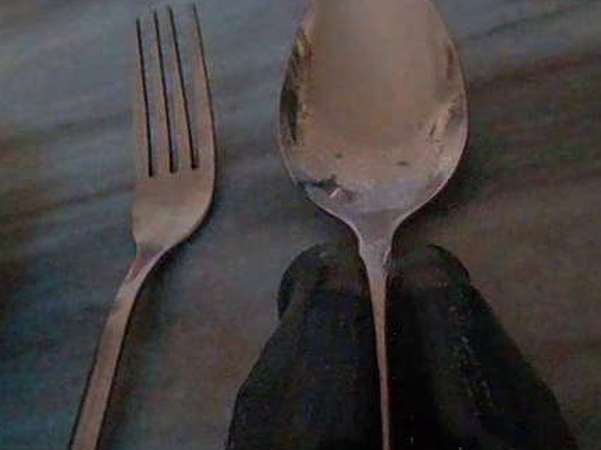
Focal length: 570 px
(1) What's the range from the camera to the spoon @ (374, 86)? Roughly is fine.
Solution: The spoon @ (374, 86) sits about 12 centimeters away.
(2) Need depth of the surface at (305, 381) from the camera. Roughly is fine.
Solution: Its depth is about 7 centimeters.
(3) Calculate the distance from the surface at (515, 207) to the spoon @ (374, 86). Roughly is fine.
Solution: About 4 centimeters, straight-line.
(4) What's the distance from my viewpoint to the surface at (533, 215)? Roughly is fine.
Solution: Looks like 10 centimeters.
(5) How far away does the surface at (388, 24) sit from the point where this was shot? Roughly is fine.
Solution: Looks like 12 centimeters.
